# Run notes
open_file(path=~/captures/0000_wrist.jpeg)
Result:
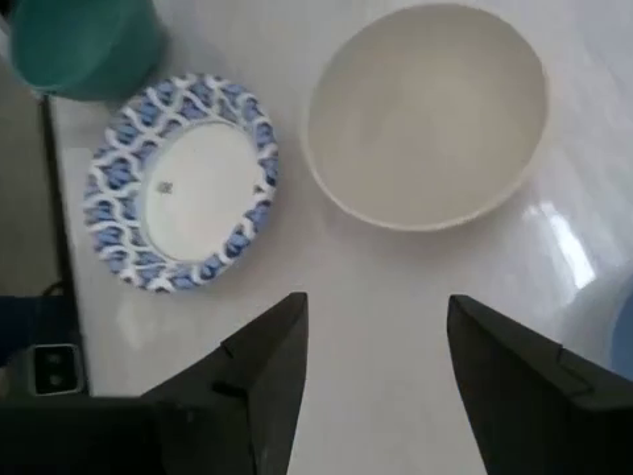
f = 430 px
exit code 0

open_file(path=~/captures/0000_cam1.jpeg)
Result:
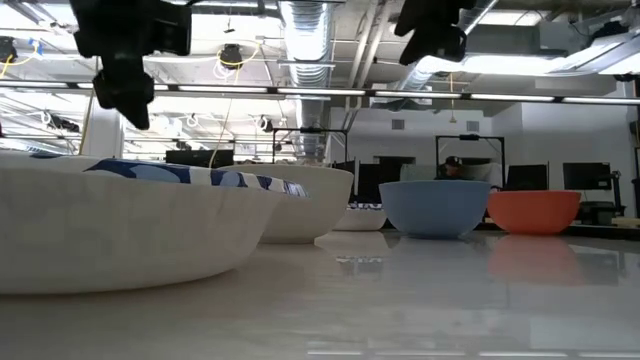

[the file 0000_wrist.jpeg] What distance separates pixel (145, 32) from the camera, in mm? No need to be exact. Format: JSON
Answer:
{"estimate_mm": 414}
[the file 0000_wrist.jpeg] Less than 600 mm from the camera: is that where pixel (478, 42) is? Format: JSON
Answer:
{"estimate": true}
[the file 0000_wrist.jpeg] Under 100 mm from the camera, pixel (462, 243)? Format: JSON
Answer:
{"estimate": false}
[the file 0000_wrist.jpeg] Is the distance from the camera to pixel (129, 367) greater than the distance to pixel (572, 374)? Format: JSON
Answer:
{"estimate": true}
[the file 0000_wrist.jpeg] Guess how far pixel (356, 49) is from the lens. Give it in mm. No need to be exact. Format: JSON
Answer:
{"estimate_mm": 308}
